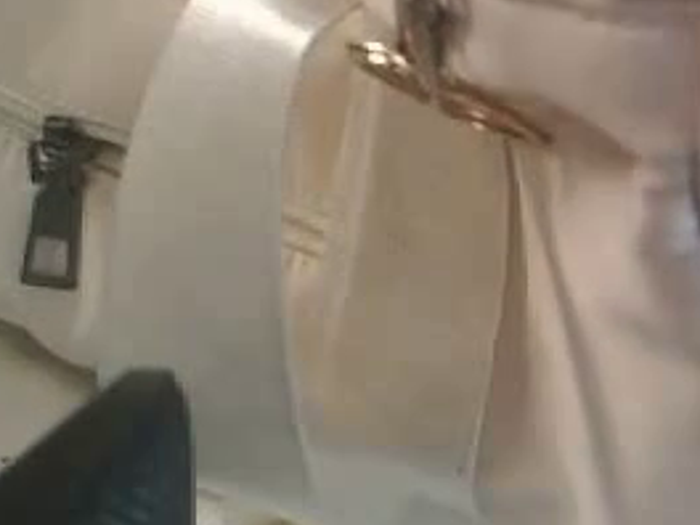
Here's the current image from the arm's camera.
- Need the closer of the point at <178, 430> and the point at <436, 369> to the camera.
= point at <178, 430>
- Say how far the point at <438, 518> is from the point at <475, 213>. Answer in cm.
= 10.8
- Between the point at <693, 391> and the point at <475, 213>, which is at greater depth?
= point at <475, 213>
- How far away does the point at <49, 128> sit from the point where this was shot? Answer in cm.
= 26.4
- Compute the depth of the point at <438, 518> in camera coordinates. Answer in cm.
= 30.4
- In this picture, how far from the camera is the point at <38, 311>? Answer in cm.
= 27.6
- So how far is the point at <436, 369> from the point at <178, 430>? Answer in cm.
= 11.2
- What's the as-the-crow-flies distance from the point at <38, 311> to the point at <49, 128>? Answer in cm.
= 3.8
